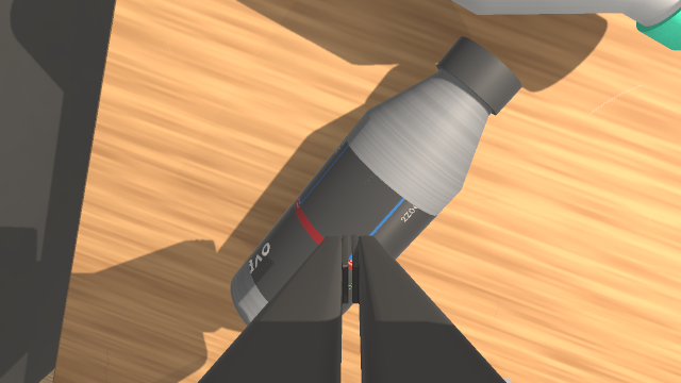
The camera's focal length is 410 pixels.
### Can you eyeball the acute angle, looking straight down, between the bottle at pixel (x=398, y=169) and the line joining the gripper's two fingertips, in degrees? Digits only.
51

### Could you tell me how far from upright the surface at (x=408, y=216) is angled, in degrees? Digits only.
62

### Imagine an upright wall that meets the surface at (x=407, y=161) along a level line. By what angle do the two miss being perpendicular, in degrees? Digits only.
7

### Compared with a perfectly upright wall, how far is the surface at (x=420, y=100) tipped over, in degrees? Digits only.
42

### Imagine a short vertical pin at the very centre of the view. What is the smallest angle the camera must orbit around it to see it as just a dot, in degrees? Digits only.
17

